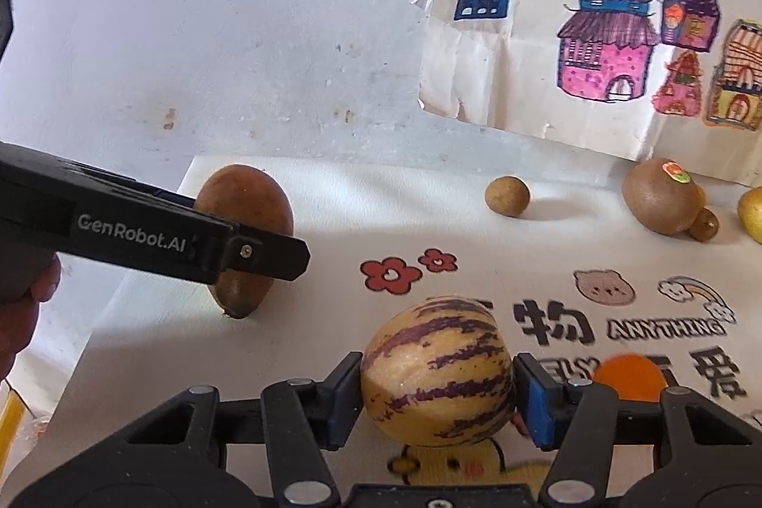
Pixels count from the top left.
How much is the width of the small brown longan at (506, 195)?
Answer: The small brown longan at (506, 195): about 1.2 in.
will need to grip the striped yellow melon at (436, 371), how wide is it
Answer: 1.6 in
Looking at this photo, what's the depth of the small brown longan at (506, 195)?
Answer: It's roughly 11.4 in from the lens.
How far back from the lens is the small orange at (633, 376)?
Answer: 6.5 in from the camera.
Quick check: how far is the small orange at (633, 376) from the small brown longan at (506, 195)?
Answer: Close to 6.2 in.
